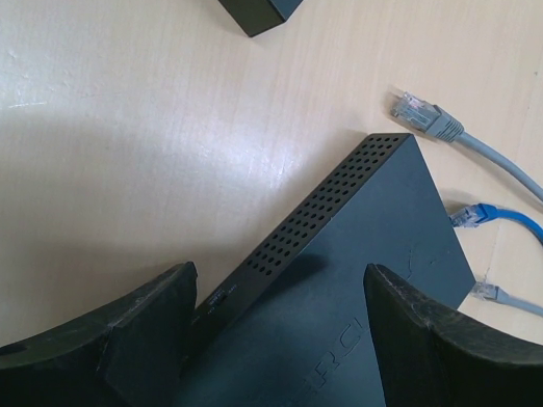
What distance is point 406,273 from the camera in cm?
17.9

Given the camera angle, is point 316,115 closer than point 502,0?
Yes

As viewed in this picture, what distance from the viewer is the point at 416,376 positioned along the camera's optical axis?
0.08 metres

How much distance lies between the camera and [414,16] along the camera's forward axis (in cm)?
19.7

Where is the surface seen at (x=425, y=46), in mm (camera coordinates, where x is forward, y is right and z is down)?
(203, 78, -79)

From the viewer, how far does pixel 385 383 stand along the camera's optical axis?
0.373 feet

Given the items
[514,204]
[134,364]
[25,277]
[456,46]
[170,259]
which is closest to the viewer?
[134,364]

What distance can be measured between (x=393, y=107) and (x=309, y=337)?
0.12 m

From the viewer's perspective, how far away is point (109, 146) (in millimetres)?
134

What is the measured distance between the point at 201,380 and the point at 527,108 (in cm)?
26.2

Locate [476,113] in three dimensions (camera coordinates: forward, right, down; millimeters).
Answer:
(232, 120, -52)

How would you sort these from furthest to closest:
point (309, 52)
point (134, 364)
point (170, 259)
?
point (309, 52) → point (170, 259) → point (134, 364)

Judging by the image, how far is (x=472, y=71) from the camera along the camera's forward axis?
22.5 cm

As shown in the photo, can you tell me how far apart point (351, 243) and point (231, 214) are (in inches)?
1.90

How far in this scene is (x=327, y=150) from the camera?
0.585 ft

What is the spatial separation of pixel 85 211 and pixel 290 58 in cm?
9.5

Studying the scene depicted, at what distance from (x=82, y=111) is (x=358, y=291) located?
4.67 inches

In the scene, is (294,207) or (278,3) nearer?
(278,3)

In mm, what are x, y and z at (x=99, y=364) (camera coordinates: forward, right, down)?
(78, -33, 31)

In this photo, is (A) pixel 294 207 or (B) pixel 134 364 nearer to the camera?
(B) pixel 134 364

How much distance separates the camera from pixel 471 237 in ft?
0.80

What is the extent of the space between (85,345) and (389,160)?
5.07 inches

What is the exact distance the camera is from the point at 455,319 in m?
0.09
